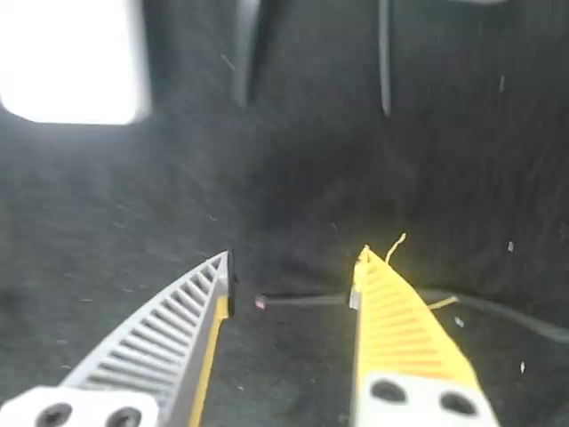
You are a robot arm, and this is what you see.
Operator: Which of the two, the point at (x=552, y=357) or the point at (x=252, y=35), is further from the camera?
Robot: That would be the point at (x=552, y=357).
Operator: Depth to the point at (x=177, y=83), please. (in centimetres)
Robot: The depth is 12.2 centimetres.
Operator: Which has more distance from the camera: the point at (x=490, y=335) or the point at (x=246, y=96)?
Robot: Probably the point at (x=490, y=335).
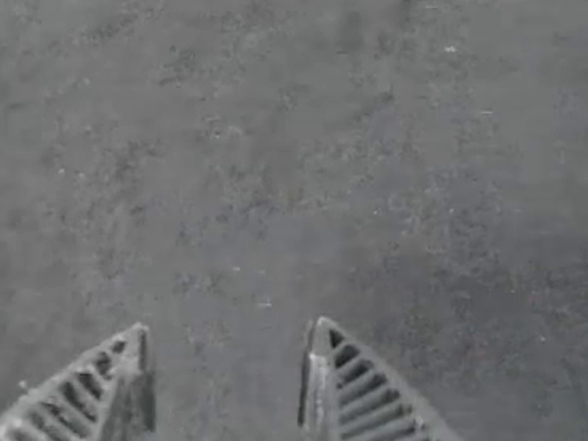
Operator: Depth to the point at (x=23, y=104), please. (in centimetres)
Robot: The depth is 20.3 centimetres.
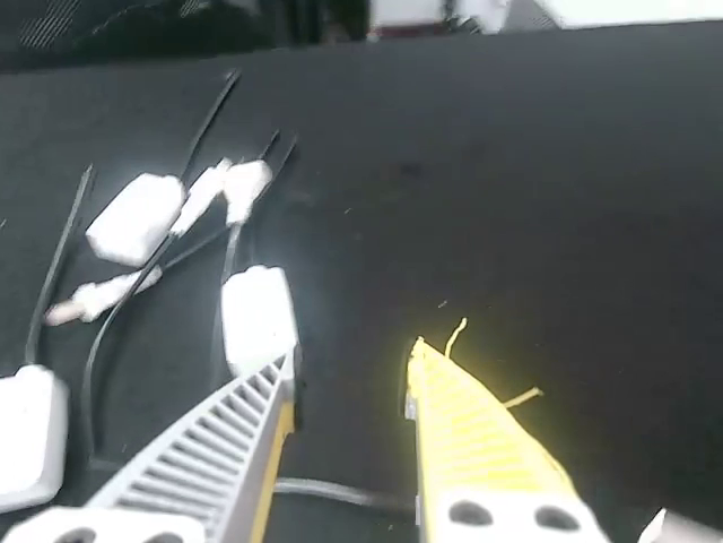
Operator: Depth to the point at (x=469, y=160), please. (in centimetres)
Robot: The depth is 33.9 centimetres.
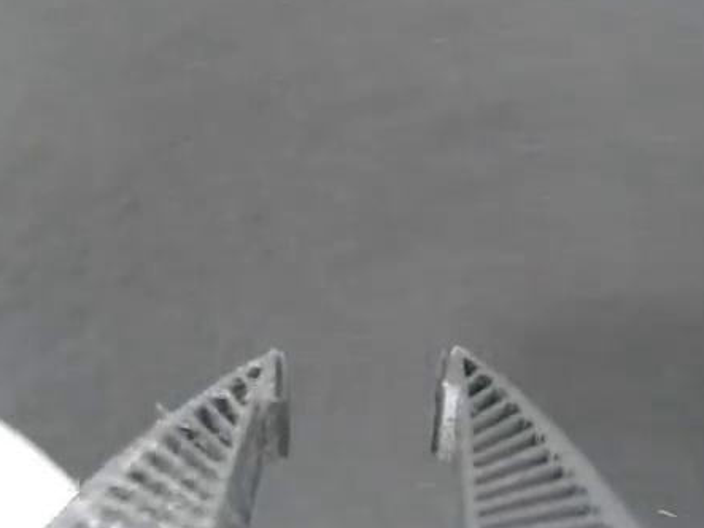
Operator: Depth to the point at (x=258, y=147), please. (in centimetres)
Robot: The depth is 24.0 centimetres.
